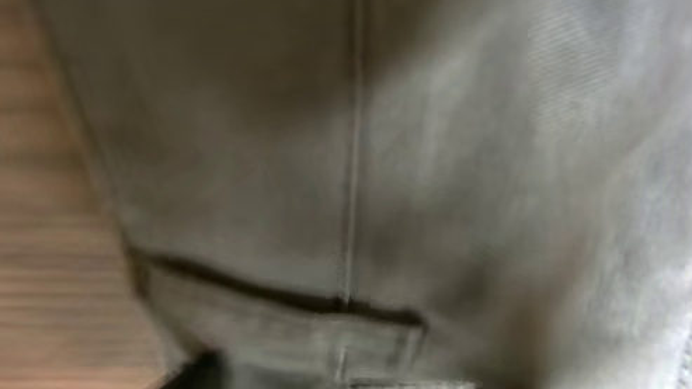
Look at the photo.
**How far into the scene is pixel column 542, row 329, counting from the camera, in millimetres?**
About 89 millimetres.

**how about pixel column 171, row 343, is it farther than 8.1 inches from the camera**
No

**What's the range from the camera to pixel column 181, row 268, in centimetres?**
Depth: 8.2 centimetres.

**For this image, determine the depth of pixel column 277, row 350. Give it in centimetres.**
It's 9.3 centimetres away.

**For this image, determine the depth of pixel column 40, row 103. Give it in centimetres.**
I'd estimate 6.4 centimetres.

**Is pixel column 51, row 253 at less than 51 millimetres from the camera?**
No

